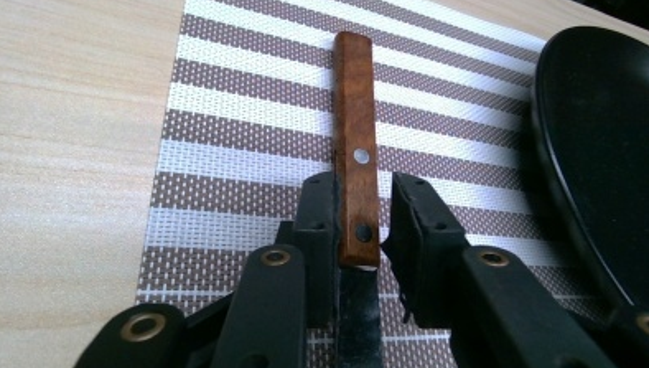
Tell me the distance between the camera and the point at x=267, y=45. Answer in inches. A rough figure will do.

6 inches

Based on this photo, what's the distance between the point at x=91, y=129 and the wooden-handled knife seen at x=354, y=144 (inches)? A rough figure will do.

3 inches

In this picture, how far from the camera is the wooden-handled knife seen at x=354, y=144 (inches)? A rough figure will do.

4 inches

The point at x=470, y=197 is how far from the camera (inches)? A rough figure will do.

6 inches

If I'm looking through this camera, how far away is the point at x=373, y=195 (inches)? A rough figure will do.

4 inches

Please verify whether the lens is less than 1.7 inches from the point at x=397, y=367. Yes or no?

no

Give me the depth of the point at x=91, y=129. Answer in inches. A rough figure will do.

4 inches

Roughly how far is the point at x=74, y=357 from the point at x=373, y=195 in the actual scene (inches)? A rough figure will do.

3 inches

